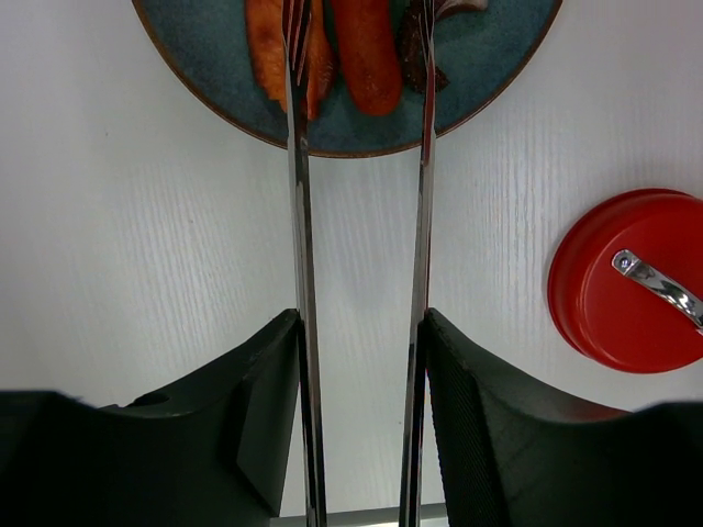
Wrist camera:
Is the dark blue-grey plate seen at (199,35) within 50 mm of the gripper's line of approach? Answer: No.
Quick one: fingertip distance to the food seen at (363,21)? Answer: Approximately 136 mm.
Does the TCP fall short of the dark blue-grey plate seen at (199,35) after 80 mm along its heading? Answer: Yes.
